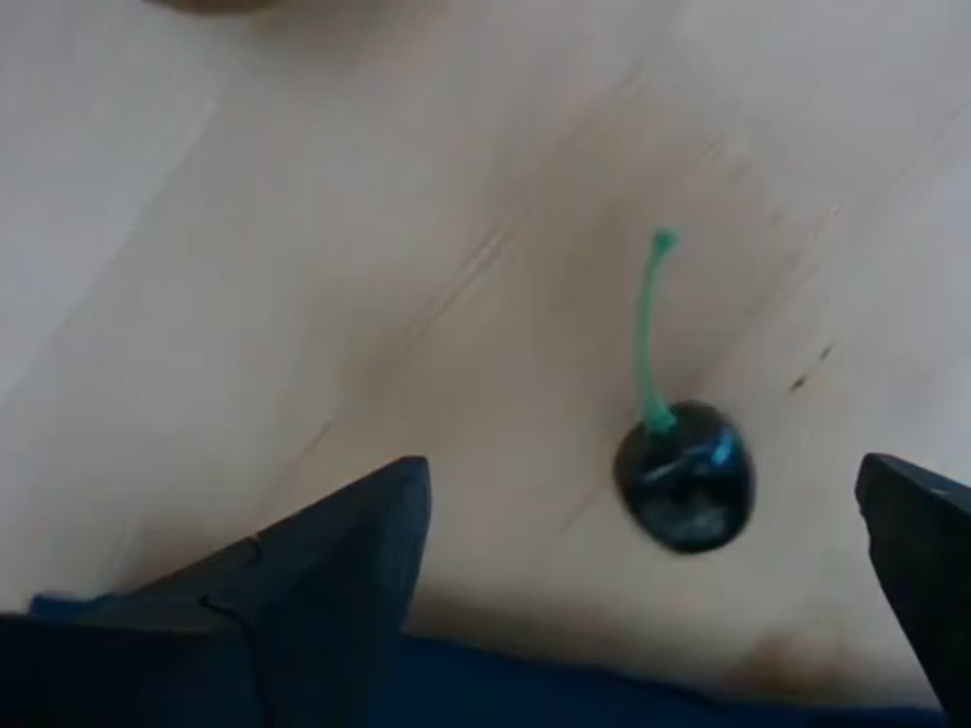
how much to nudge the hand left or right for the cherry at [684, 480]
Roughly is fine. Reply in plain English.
The left/right displacement of the cherry at [684, 480] relative to the tool tip is 1 cm to the right.
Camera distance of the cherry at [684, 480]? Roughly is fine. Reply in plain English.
In this image, the depth of the cherry at [684, 480] is roughly 11 cm.
